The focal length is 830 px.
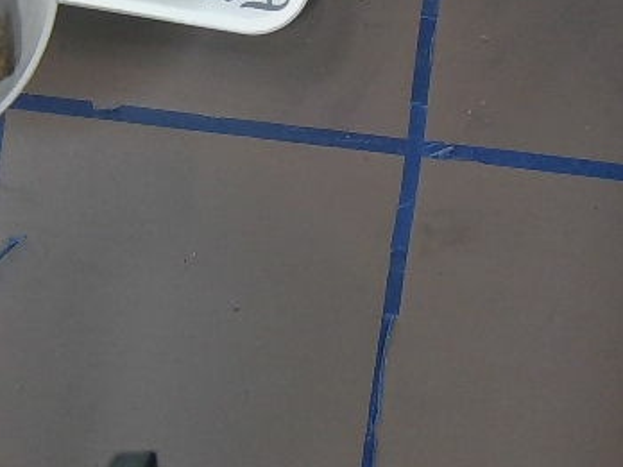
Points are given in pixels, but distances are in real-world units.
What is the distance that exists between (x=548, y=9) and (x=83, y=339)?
0.335 meters

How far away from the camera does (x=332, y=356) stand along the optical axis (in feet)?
1.664

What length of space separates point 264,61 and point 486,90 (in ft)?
0.428

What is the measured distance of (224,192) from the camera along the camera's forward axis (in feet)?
1.610

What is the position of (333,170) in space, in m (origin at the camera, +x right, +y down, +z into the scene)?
(0.013, -0.037, 0.488)

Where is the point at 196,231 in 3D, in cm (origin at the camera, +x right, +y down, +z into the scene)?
(-6.8, -0.1, 49.5)

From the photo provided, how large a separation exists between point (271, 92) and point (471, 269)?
15.9 cm

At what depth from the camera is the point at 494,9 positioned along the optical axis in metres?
0.470

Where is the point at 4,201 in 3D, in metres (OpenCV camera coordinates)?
(-0.178, -0.019, 0.491)

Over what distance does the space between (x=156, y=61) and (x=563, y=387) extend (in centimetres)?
31.0

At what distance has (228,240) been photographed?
49.5cm

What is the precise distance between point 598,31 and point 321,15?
162 millimetres

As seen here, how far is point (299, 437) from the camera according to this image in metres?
0.516

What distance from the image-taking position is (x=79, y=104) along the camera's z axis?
0.483 meters

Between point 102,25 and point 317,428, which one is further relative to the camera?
point 317,428

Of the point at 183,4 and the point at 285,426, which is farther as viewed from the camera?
the point at 285,426

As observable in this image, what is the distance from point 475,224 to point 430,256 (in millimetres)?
33

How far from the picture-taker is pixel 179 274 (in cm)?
49.9

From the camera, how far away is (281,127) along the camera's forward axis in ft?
1.588

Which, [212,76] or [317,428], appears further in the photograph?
[317,428]

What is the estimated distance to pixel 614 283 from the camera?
0.496 m
